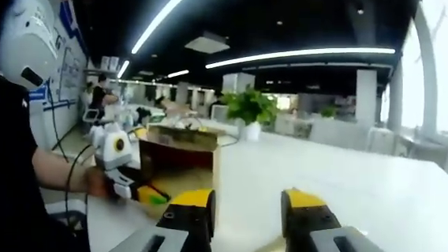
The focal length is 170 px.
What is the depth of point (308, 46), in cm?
384.7
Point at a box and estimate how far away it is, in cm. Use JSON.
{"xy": [179, 159], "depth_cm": 20.9}
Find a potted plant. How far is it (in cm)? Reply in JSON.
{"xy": [251, 107], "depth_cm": 96.5}
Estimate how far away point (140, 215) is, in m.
0.224
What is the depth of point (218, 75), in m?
5.722
